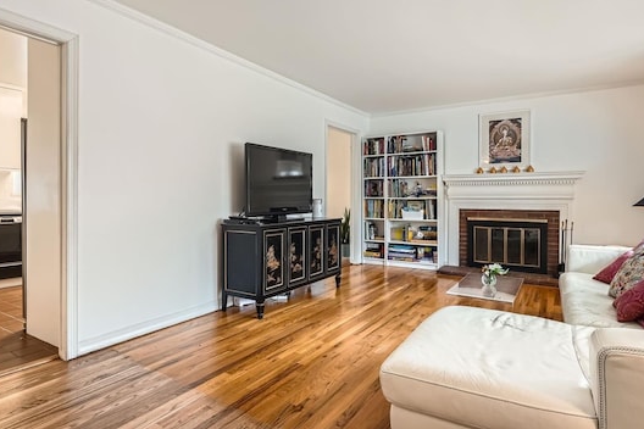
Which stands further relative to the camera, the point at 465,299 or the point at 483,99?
the point at 483,99

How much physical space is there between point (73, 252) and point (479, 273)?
4.57 meters

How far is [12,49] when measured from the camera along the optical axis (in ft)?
12.2

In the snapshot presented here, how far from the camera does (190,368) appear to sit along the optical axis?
7.82 ft

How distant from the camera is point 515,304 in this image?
3.86 metres

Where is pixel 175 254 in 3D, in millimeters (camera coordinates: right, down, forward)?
(-1204, 322, 3188)

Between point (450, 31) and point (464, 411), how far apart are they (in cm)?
280

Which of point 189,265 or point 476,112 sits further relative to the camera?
point 476,112

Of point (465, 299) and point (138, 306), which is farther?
point (465, 299)

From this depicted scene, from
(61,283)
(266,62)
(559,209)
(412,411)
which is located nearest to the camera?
(412,411)

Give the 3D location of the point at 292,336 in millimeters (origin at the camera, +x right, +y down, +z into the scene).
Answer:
(-223, 907, 2931)

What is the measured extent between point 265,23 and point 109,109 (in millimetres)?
1300

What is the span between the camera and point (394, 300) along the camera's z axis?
157 inches

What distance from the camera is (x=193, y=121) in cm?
328

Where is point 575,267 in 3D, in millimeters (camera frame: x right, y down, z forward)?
(2160, 449, 3396)

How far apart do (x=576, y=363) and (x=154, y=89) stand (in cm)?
306

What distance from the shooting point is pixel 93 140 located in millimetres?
2571

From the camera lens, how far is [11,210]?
179 inches

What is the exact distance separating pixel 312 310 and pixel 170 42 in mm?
2587

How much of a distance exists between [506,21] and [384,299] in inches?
105

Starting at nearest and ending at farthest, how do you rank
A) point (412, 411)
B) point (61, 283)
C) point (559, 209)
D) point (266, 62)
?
point (412, 411)
point (61, 283)
point (266, 62)
point (559, 209)

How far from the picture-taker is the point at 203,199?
3421 mm

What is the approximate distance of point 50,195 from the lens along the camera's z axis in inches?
104
